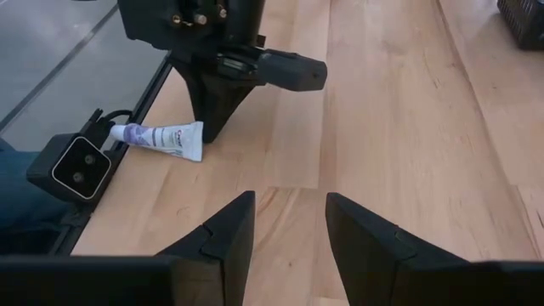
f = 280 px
Prompt: Depth reading at pixel <301, 87>?
(A) 13.2 in
(B) 3.9 in
(C) 7.2 in
Response: C

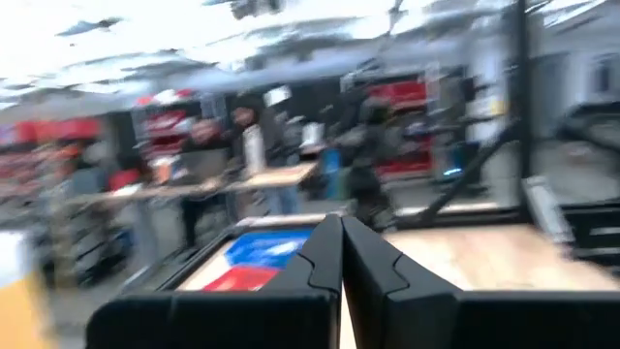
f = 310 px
Prompt: Depth reading at pixel <58, 191>?
(A) 167.3 in
(B) 100.8 in
Response: B

